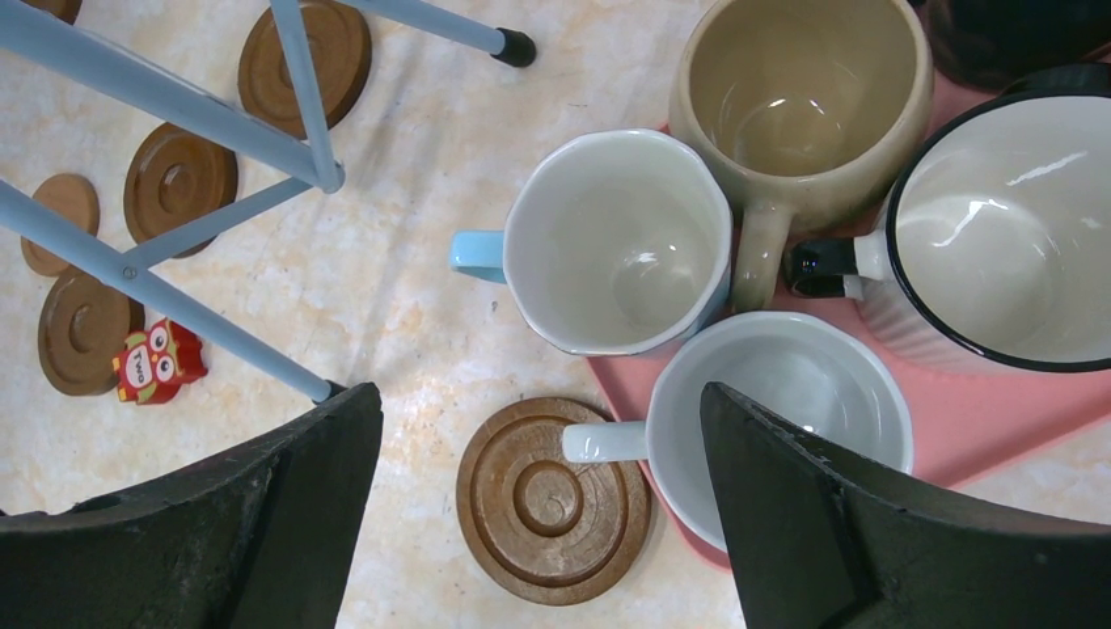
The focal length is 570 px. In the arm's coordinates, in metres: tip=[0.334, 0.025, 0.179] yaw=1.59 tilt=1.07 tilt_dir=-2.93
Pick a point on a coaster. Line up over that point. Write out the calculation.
Coaster: pixel (553, 514)
Going straight down, the gripper lands at: (645, 405)
Offset right in the picture: about -0.051 m
Offset up in the picture: about -0.058 m
Picture right, in the arm's axes = (cos(yaw), sin(yaw)) = (cos(1.59), sin(1.59)) = (-0.019, 1.000)
Picture up, in the arm's axes = (-sin(yaw), cos(yaw)) = (-1.000, -0.019)
Move = offset right * picture right + offset up * picture up = -0.051 * (-0.019, 1.000) + (-0.058) * (-1.000, -0.019) = (0.059, -0.050) m
New position = tip + move = (0.334, 0.025) + (0.059, -0.050) = (0.393, -0.025) m
Distance to move = sqrt(0.059^2 + (-0.050)^2) = 0.077 m
Lined up to begin with (within 0.02 m)? 0.077 >= 0.02, so no
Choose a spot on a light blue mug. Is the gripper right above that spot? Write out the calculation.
Light blue mug: pixel (607, 254)
Going straight down, the gripper lands at: (645, 405)
Offset right in the picture: about -0.012 m
Offset up in the picture: about 0.074 m
Picture right, in the arm's axes = (cos(yaw), sin(yaw)) = (cos(1.59), sin(1.59)) = (-0.019, 1.000)
Picture up, in the arm's axes = (-sin(yaw), cos(yaw)) = (-1.000, -0.019)
Move = offset right * picture right + offset up * picture up = -0.012 * (-0.019, 1.000) + 0.074 * (-1.000, -0.019) = (-0.074, -0.013) m
New position = tip + move = (0.334, 0.025) + (-0.074, -0.013) = (0.260, 0.012) m
Distance to move = sqrt((-0.074)^2 + (-0.013)^2) = 0.075 m
Lined up (within 0.02 m)? 0.075 >= 0.02, so no
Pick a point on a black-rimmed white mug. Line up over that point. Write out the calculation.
Black-rimmed white mug: pixel (978, 271)
Going straight down, the gripper lands at: (645, 405)
Offset right in the picture: about 0.156 m
Offset up in the picture: about 0.060 m
Picture right, in the arm's axes = (cos(yaw), sin(yaw)) = (cos(1.59), sin(1.59)) = (-0.019, 1.000)
Picture up, in the arm's axes = (-sin(yaw), cos(yaw)) = (-1.000, -0.019)
Move = offset right * picture right + offset up * picture up = 0.156 * (-0.019, 1.000) + 0.060 * (-1.000, -0.019) = (-0.063, 0.155) m
New position = tip + move = (0.334, 0.025) + (-0.063, 0.155) = (0.271, 0.180) m
Distance to move = sqrt((-0.063)^2 + 0.155^2) = 0.167 m
Lined up to begin with (within 0.02 m)? 0.167 >= 0.02, so no
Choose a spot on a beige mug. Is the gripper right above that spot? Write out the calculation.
Beige mug: pixel (803, 81)
Going straight down, the gripper lands at: (645, 405)
Offset right in the picture: about 0.085 m
Offset up in the picture: about 0.151 m
Picture right, in the arm's axes = (cos(yaw), sin(yaw)) = (cos(1.59), sin(1.59)) = (-0.019, 1.000)
Picture up, in the arm's axes = (-sin(yaw), cos(yaw)) = (-1.000, -0.019)
Move = offset right * picture right + offset up * picture up = 0.085 * (-0.019, 1.000) + 0.151 * (-1.000, -0.019) = (-0.153, 0.082) m
New position = tip + move = (0.334, 0.025) + (-0.153, 0.082) = (0.181, 0.107) m
Distance to move = sqrt((-0.153)^2 + 0.082^2) = 0.174 m
Lined up (within 0.02 m)? 0.174 >= 0.02, so no
